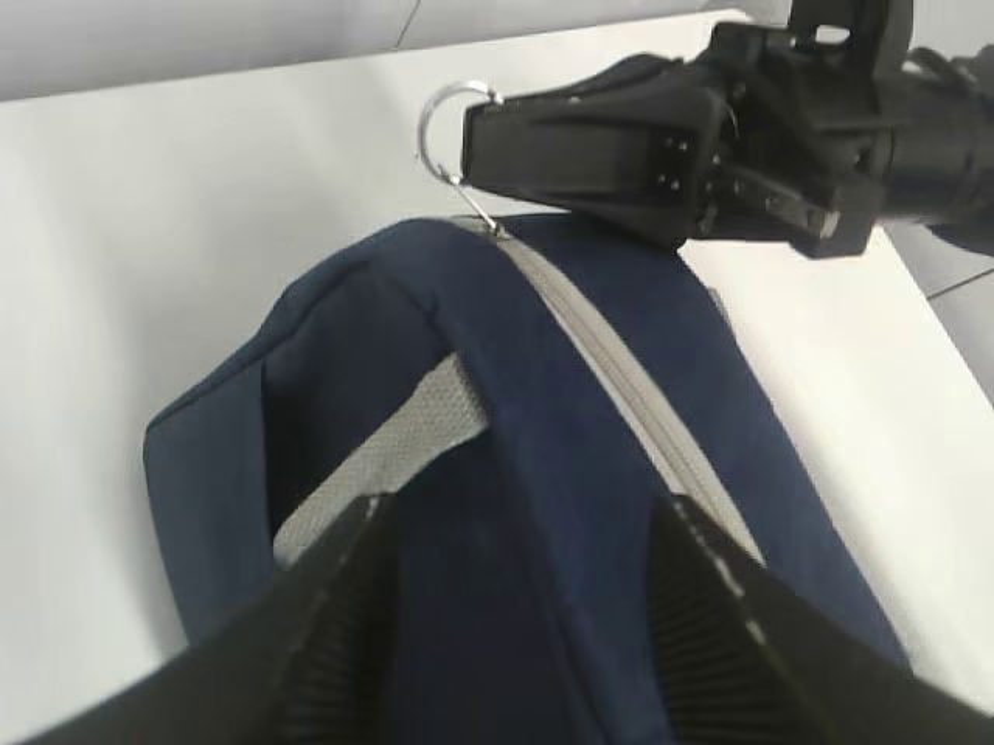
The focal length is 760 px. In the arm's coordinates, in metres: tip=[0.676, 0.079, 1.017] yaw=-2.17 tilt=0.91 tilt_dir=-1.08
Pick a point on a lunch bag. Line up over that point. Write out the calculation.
Lunch bag: pixel (513, 387)
Spot straight below the gripper: (193, 629)
Gap right in the picture: about 0.022 m
Gap up in the picture: about 0.042 m
Picture right, in the arm's axes = (cos(yaw), sin(yaw)) = (cos(-2.17), sin(-2.17)) = (-0.564, -0.826)
Picture up, in the arm's axes = (-sin(yaw), cos(yaw)) = (0.826, -0.564)
Move = gap right * picture right + gap up * picture up = 0.022 * (-0.564, -0.826) + 0.042 * (0.826, -0.564) = (0.022, -0.042) m
Goal = tip + move = (0.676, 0.079) + (0.022, -0.042) = (0.698, 0.037) m
Distance to move = sqrt(0.022^2 + (-0.042)^2) = 0.047 m
Lined up already (within 0.02 m)? 0.047 >= 0.02, so no
